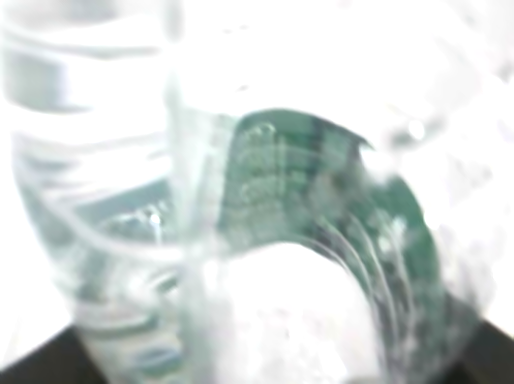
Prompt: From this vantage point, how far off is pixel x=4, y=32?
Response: ~0.436 meters.

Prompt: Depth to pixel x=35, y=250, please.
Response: ~0.508 meters.

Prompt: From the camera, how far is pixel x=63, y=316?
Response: ~0.475 meters.

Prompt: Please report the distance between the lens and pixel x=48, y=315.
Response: ~0.478 meters.

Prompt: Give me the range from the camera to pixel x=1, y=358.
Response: ~0.463 meters.

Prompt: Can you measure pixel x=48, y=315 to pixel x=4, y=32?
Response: ~0.252 meters.

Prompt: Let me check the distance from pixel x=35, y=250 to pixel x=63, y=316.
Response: ~0.076 meters.

